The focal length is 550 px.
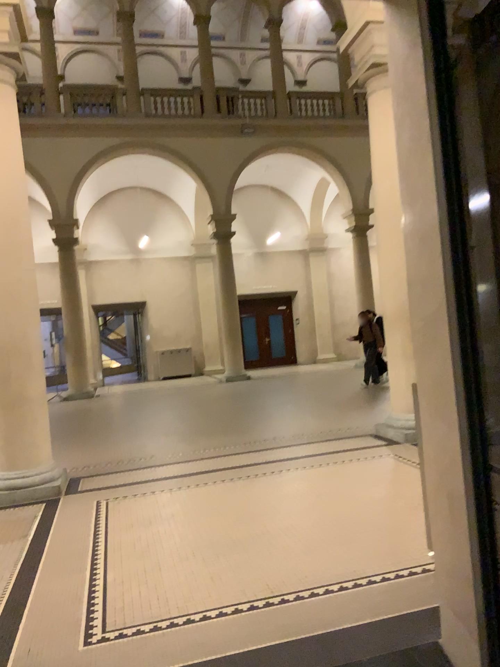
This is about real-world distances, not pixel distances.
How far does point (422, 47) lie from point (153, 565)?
295 centimetres

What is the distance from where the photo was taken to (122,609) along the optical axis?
2773 millimetres

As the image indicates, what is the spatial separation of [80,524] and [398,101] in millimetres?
3544

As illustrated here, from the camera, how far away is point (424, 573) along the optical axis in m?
2.85

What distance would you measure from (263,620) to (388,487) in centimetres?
206

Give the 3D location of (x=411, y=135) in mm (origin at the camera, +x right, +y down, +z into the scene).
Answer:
(606, -711, 2068)

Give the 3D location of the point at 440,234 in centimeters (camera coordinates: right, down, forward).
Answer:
(54, -26, 157)

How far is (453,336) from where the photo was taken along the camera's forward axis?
1534 mm

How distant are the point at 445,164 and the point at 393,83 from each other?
91cm

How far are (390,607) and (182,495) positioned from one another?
2.39 meters

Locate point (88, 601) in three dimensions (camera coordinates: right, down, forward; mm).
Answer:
(-835, 1434, 2887)

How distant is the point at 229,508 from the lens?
4.18 metres

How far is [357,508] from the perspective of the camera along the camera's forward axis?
394cm

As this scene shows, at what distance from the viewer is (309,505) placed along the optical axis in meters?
4.08

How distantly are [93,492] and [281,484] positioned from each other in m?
1.66

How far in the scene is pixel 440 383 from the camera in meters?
2.19

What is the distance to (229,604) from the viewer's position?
107 inches

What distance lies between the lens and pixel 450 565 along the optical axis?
2.38 meters
